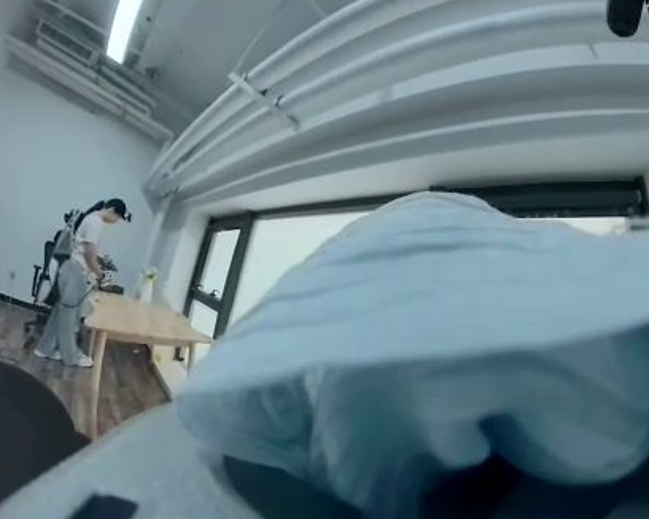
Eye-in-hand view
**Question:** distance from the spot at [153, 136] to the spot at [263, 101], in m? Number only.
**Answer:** 3.058

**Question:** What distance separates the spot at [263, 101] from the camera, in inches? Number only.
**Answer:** 39.2

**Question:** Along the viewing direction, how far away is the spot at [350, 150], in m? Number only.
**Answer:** 1.158

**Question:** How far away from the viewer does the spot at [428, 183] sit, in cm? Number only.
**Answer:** 107.5

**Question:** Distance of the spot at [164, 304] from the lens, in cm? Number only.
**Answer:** 220.7

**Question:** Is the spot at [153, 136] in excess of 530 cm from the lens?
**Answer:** no

